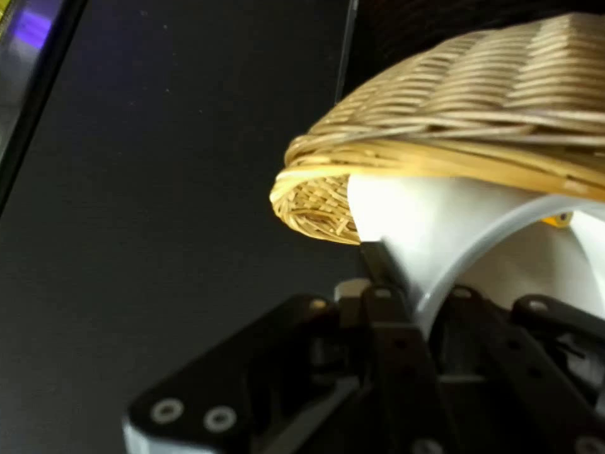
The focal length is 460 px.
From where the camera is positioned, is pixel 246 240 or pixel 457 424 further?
pixel 246 240

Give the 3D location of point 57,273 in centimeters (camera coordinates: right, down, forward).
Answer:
(-25.1, 4.8, 48.1)

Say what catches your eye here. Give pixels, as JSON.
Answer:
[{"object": "wicker basket", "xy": [515, 94]}, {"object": "white bowl-like container", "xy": [414, 214]}]

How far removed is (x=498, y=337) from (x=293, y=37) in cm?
48.1

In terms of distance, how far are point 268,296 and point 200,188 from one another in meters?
0.137

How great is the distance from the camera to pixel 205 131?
0.502 meters

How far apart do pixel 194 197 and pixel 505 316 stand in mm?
415

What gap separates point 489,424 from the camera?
8.4 cm

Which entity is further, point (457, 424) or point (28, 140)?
point (28, 140)

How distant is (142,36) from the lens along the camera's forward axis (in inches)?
19.81

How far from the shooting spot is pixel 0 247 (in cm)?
47.3

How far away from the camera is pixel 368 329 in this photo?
0.105 meters

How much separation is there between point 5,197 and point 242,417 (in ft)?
1.592

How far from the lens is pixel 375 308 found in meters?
0.119

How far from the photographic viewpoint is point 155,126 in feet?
1.639

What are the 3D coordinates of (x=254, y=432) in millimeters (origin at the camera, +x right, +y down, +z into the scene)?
(-9, 40, 90)

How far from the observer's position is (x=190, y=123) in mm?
502
